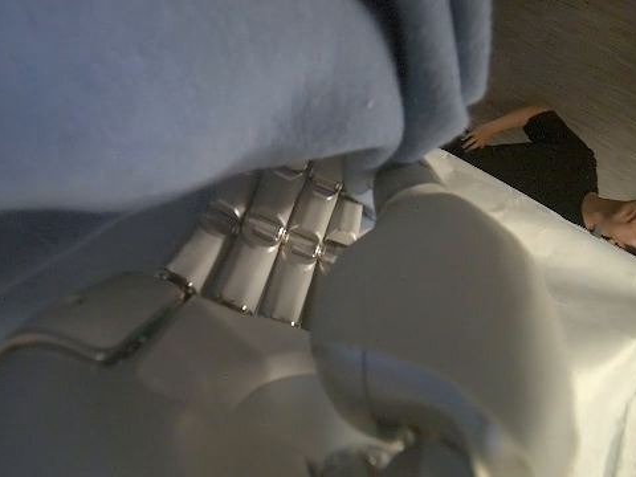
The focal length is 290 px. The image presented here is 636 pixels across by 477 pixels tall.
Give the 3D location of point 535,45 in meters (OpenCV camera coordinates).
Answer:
(0.861, -0.707, 1.268)

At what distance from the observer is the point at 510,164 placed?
3.833 feet

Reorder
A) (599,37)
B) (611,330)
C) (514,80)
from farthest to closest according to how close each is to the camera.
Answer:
(514,80) > (599,37) > (611,330)

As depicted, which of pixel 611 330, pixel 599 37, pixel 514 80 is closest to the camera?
pixel 611 330

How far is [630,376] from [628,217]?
80.0cm

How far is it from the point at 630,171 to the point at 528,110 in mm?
479

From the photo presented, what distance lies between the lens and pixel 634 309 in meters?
0.560

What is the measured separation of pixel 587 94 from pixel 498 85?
0.311 meters

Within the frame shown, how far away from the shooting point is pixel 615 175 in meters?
1.372

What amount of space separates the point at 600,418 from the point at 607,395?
3.7cm

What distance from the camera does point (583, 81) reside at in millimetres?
1260

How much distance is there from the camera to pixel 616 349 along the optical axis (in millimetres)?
485

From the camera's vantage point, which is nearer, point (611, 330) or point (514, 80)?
point (611, 330)

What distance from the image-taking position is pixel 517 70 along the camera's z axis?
4.372ft

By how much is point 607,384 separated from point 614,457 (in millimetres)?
89

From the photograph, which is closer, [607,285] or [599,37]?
[607,285]

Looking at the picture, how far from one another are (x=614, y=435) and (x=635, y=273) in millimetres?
329

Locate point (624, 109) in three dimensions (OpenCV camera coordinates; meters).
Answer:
(1.180, -0.459, 1.251)

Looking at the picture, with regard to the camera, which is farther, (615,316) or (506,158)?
(506,158)

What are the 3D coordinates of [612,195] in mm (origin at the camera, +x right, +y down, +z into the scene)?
(1299, -172, 1416)

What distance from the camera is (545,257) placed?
2.077 feet

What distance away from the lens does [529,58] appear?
1.295m

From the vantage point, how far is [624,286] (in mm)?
605
